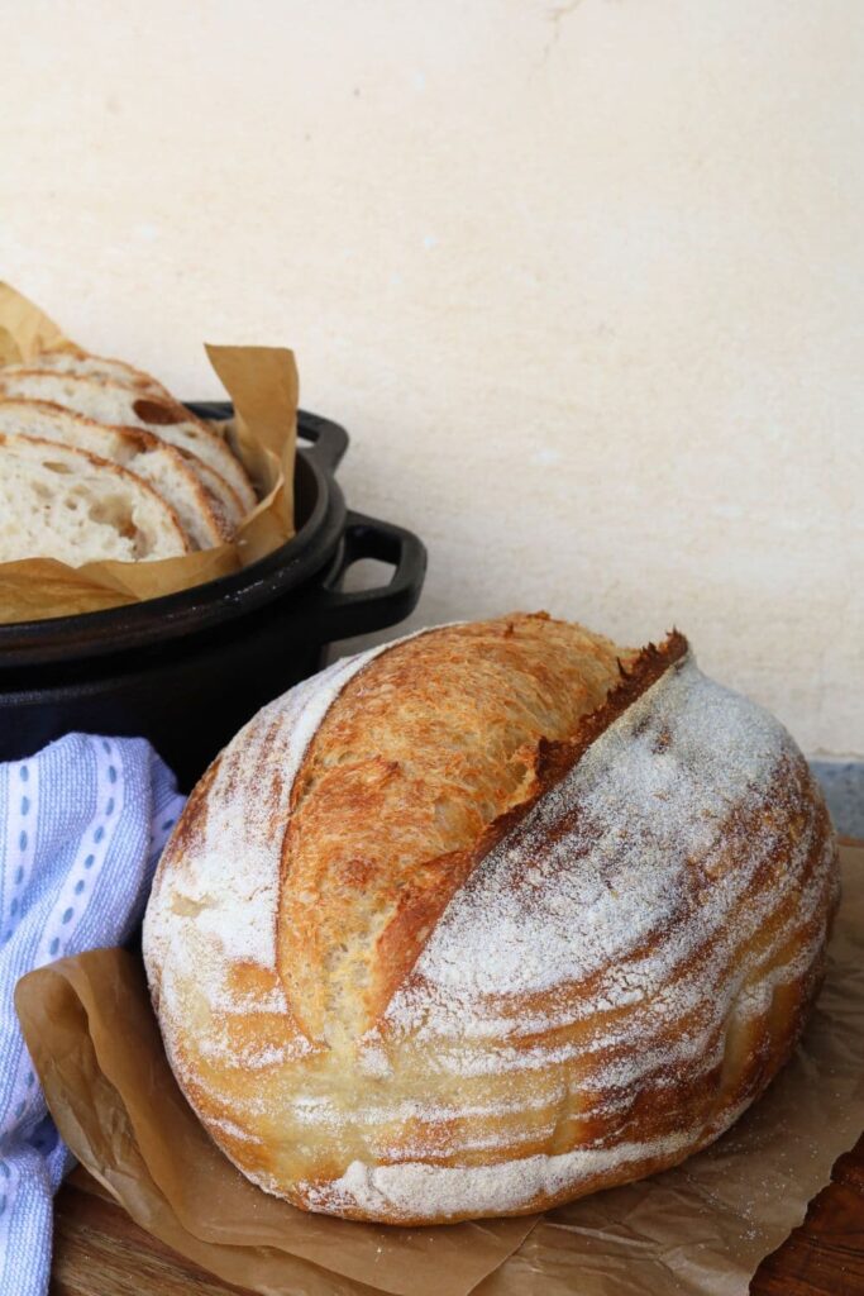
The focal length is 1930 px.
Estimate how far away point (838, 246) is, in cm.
85.9
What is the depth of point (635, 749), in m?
0.656
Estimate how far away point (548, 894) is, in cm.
60.7
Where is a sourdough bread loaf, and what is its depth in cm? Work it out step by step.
Location: (491, 920)
Edges: (165, 1039), (822, 806)
Size in the image = √((822 - 165)² + (1039 - 806)²) = 697 px
Real size ≈ 22.5 cm
Distance from the camera = focal length · real size / size in the image = 1930 · 22.5 / 697 = 62.3 cm
